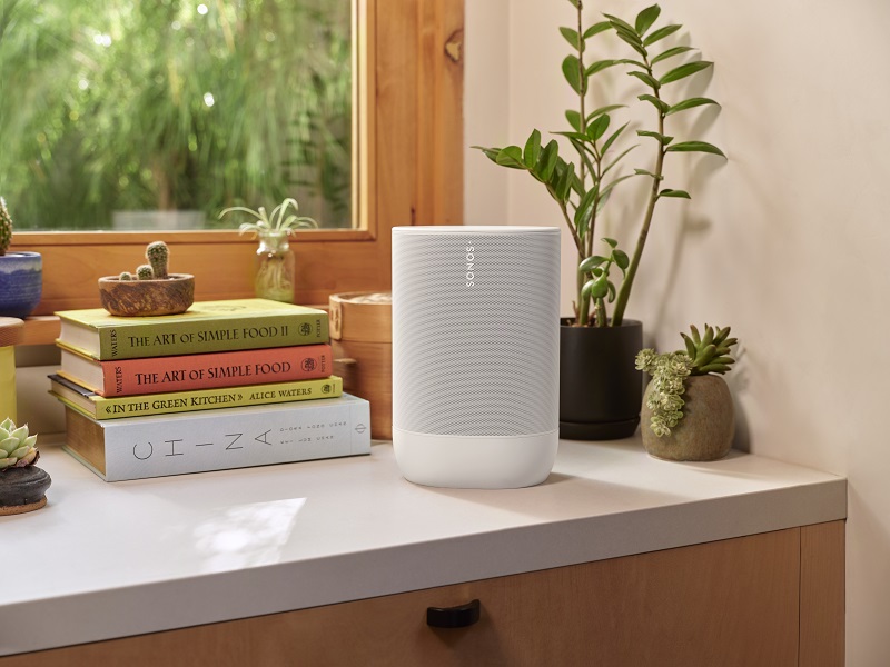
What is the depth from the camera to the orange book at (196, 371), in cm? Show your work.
Edges: (62, 371), (332, 371)
Real span across the view ~ 29.7 cm
Apparent span = 332 - 62 = 270 px
Focal length ~ 1020 px
Distance = focal length * real span / apparent span = 1020 * 29.7 / 270 = 112.2 cm
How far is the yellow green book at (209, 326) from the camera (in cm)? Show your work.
Edges: (58, 337), (327, 319)
Real span across the view ~ 29.9 cm
Apparent span = sqrt((327 - 58)**2 + (337 - 319)**2) = 270 px
Distance = focal length * real span / apparent span = 1020 * 29.9 / 270 = 113.0 cm
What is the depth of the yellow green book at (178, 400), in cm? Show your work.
Edges: (52, 393), (342, 395)
Real span across the view ~ 31.7 cm
Apparent span = sqrt((342 - 52)**2 + (395 - 393)**2) = 290 px
Distance = focal length * real span / apparent span = 1020 * 31.7 / 290 = 111.5 cm
